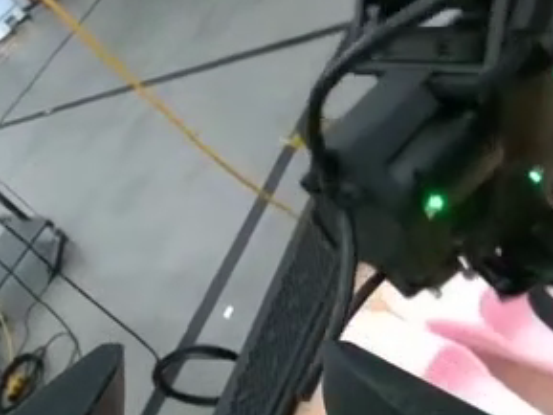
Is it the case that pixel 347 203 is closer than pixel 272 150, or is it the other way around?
pixel 347 203

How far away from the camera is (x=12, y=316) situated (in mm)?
2725

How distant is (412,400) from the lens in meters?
0.082

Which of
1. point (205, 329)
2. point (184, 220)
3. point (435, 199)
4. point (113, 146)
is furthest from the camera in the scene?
point (113, 146)

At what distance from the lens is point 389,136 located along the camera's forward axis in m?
0.266

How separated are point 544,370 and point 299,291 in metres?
0.662

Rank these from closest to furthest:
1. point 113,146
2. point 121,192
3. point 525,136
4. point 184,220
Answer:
1. point 525,136
2. point 184,220
3. point 121,192
4. point 113,146

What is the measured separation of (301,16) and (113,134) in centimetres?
120.4

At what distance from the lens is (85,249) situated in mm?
2827

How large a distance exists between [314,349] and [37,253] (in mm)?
2567

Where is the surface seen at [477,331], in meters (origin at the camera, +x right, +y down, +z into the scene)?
(0.148, 0.095, 0.496)

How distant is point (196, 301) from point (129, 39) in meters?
2.900

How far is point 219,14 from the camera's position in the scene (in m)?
3.810

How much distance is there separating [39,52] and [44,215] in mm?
2539

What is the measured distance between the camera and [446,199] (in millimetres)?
270

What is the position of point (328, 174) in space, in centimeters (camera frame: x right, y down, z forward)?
(2.0, -1.3, 27.3)

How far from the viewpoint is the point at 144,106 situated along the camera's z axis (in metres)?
3.523

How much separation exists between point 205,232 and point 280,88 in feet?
2.639

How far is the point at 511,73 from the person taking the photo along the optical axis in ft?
0.874

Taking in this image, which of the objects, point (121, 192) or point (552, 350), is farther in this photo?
point (121, 192)

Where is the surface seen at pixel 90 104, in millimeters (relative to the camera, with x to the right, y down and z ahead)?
(-1225, -685, 3997)

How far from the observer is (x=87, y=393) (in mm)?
79
